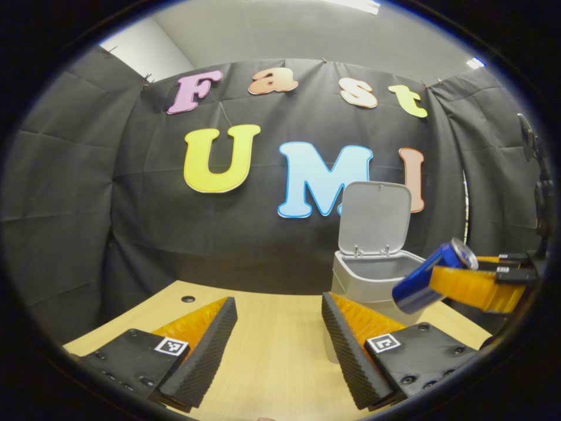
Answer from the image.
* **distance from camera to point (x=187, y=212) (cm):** 73.7
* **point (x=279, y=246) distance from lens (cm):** 73.9
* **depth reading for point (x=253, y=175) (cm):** 73.4
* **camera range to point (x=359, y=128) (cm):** 70.5
